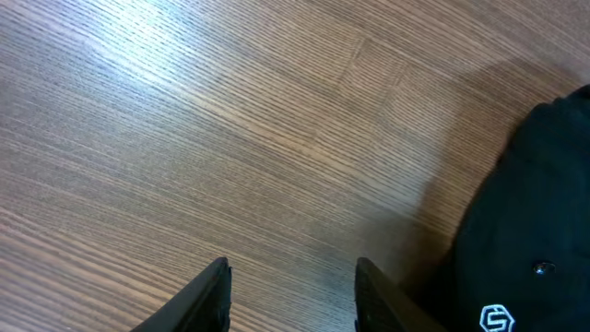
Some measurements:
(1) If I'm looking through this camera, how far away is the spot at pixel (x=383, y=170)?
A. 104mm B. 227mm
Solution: B
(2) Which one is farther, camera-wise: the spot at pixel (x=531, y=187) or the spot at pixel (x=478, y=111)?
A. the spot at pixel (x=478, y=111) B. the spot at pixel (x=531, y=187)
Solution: A
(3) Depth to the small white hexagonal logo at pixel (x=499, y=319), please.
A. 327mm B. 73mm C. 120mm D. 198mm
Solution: D
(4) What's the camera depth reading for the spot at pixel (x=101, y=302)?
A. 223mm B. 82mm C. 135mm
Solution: A
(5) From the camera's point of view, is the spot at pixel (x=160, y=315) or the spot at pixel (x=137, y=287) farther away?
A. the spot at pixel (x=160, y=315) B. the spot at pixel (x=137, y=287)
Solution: B
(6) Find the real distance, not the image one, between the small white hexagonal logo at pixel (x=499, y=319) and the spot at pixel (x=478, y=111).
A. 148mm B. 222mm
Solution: A
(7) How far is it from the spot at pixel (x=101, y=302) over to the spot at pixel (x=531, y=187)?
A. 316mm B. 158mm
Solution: A
